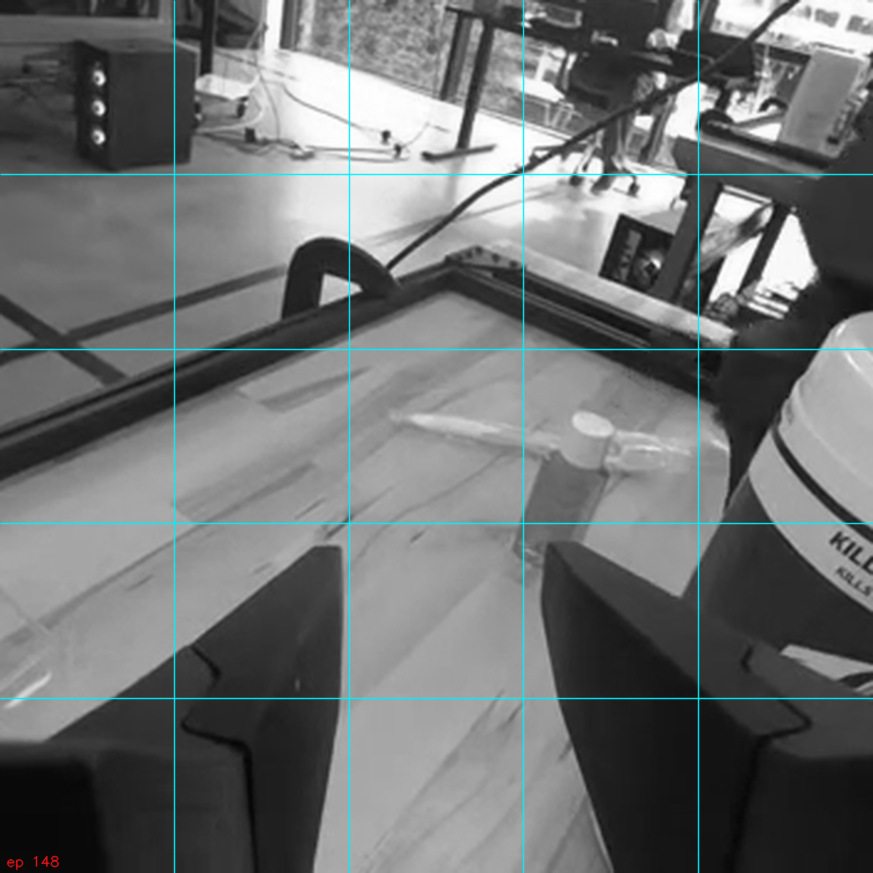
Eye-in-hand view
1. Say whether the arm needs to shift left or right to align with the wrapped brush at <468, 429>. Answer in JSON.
{"value": "right"}
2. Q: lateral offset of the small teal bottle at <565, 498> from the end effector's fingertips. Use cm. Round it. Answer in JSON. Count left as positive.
{"left_cm": -9}
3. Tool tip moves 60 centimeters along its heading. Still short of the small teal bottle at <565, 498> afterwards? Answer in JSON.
{"value": false}
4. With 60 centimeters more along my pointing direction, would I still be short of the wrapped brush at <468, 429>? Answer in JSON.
{"value": false}
